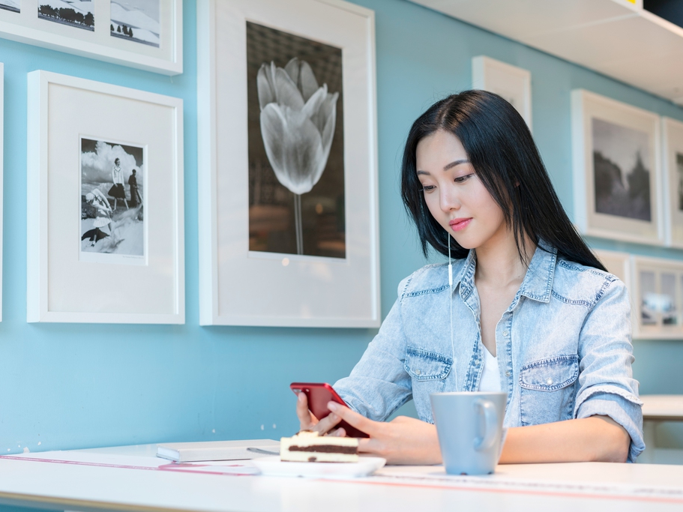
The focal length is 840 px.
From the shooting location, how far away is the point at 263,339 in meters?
1.83

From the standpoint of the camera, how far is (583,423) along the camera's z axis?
110cm

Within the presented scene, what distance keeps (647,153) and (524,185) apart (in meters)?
1.94

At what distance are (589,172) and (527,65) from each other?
0.43m

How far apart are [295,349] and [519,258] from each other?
0.65 m

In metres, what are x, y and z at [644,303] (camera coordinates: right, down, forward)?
(1.08, 0.17, 3.00)

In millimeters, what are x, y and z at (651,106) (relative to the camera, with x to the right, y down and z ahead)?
(1174, -567, 3180)

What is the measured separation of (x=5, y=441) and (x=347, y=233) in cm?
91

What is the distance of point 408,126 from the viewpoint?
2243 mm

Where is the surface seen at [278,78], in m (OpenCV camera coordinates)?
(-0.14, -0.40, 1.88)

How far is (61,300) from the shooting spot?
1.47m

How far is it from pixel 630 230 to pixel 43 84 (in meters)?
2.15

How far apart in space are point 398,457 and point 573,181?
195cm

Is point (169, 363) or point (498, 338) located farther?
point (169, 363)

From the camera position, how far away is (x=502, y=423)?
91 cm

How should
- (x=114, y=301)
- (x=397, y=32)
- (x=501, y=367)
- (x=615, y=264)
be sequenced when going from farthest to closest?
(x=615, y=264) > (x=397, y=32) > (x=114, y=301) > (x=501, y=367)

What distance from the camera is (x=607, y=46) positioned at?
263 cm

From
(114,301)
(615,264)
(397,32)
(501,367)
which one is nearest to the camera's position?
(501,367)

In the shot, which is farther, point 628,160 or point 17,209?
point 628,160

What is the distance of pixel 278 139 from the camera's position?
186 cm

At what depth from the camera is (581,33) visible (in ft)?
8.21

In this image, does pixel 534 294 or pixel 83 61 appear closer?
pixel 534 294

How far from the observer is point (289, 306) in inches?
72.9
